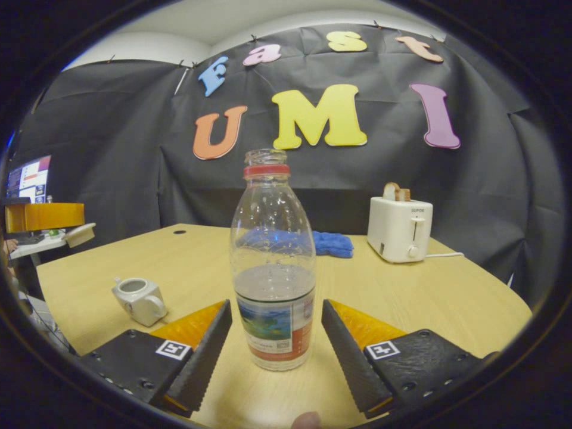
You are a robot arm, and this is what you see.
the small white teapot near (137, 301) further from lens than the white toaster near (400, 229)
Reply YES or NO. NO
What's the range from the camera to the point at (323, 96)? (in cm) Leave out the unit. 59.9
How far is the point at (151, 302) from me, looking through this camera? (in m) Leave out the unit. 0.167
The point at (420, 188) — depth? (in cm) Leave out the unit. 50.8
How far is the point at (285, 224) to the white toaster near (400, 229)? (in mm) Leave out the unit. 363
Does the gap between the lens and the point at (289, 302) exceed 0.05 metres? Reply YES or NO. YES
